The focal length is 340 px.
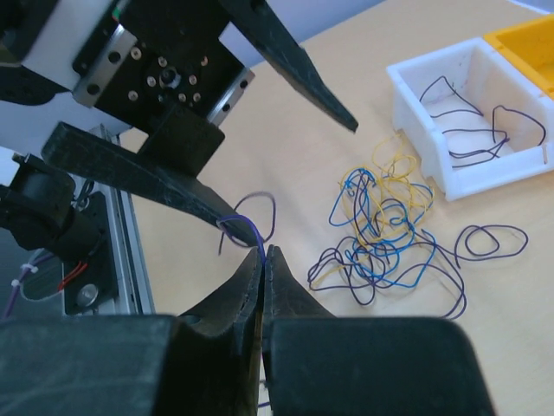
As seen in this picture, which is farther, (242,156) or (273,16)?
(242,156)

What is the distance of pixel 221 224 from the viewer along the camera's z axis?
0.202 metres

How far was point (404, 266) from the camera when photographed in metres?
0.362

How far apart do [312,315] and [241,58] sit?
0.687 m

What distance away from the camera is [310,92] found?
0.187m

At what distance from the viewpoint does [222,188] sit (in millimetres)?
494

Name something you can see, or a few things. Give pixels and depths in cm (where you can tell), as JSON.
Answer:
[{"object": "single hair-thin purple wire", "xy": [254, 227]}, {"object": "white rectangular plastic bin", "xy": [498, 169], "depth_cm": 35.4}]

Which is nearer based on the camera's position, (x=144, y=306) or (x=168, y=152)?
(x=168, y=152)

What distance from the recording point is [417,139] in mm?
416

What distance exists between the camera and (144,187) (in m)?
0.194

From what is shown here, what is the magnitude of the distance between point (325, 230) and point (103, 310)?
291mm

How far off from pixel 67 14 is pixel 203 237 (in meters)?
0.324

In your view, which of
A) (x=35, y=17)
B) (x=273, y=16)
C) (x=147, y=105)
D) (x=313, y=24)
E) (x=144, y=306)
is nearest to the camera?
(x=35, y=17)

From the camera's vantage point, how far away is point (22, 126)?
0.619m

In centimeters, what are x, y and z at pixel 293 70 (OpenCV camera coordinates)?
(0.8, -7.5, 18.3)

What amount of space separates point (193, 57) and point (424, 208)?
306 millimetres

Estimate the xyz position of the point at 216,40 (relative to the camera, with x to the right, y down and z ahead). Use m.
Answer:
(-0.036, -0.099, 0.198)

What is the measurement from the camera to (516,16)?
0.546 metres
